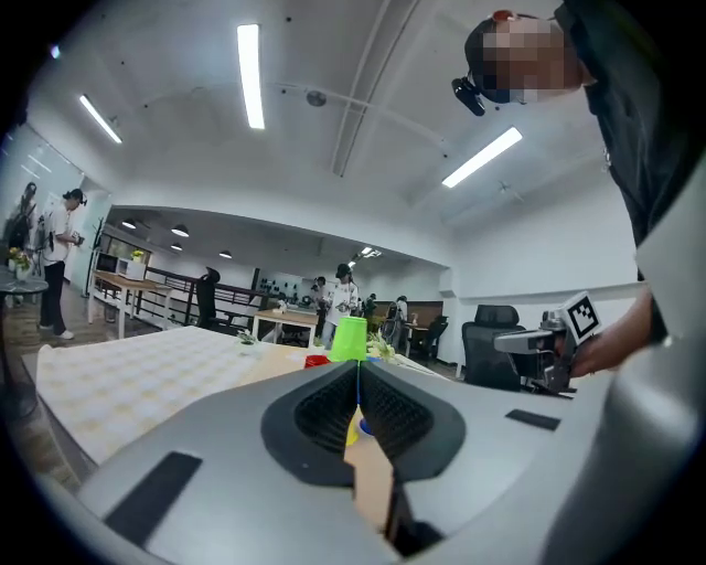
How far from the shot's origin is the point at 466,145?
5.763ft

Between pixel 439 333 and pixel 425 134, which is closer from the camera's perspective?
pixel 425 134

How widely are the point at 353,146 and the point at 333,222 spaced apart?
4.399ft

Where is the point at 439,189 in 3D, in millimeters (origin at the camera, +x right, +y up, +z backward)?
(1602, 1785, -2749)

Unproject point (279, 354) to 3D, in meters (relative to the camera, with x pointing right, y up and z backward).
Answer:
(-0.327, -0.312, -0.645)

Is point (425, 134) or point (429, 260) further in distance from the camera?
point (429, 260)

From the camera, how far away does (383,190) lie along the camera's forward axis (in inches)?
125.83

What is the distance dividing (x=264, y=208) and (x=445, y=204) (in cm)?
354.9

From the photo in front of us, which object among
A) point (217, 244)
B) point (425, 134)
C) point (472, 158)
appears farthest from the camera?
point (217, 244)

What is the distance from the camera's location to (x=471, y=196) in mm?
2650

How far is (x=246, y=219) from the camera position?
247.7 cm

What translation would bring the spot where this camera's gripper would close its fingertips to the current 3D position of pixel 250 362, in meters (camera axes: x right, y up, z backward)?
(-0.376, -0.229, -0.385)

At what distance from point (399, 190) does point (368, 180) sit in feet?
2.218

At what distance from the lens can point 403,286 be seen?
5.309 meters

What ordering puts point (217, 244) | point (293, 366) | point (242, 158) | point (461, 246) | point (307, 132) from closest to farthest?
1. point (293, 366)
2. point (307, 132)
3. point (242, 158)
4. point (461, 246)
5. point (217, 244)

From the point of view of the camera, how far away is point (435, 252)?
3.337 metres

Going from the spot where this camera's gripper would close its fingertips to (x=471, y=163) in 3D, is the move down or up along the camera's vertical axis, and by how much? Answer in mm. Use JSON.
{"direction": "up", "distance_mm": 1530}

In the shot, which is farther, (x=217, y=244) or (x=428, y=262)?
(x=217, y=244)

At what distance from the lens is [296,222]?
263.1cm

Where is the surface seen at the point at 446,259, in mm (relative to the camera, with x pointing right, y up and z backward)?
(1991, 494, -3390)

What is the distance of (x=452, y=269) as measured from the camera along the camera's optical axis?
3.369 meters

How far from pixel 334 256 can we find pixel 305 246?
108.6cm

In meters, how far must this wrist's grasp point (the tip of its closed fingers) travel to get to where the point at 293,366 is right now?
0.566

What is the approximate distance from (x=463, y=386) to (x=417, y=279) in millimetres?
4973

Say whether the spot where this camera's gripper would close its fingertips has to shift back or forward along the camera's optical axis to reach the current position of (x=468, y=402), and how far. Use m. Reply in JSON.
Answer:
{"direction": "back", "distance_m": 0.055}

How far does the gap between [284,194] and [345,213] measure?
3.825 feet

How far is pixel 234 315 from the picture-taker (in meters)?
2.022
